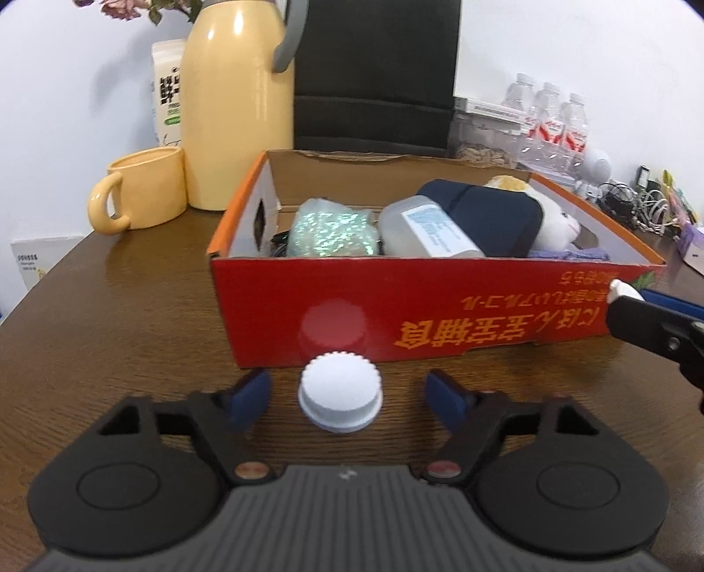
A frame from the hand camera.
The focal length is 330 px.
Input: Splitting the image down the middle, would the right piece hold more or less of the navy pouch than the left piece?
Output: More
Input: With view-space z negative in front of the camera, would the white cap @ x=340, y=396 or the navy pouch have a z of smaller magnitude? Answer the navy pouch or the white cap @ x=340, y=396.
Output: The white cap
Input: If claim one is that the white cap @ x=340, y=396 is narrower than the yellow mug and claim two is that the white cap @ x=340, y=396 is wider than the yellow mug, which is mistaken, claim two or claim one?
Output: Claim two
Input: Suppose the yellow mug gets packed so it sits right over the navy pouch. In the photo, does the yellow mug move left or right?
Output: Right
Input: In the picture, if the yellow mug slid a little to the left, would the sideways gap between the yellow mug and the white cap @ x=340, y=396 widen?
Output: Yes
Input: If a lid made to fit the white cap @ x=340, y=396 were put over the yellow mug, would it be too small?
Output: Yes
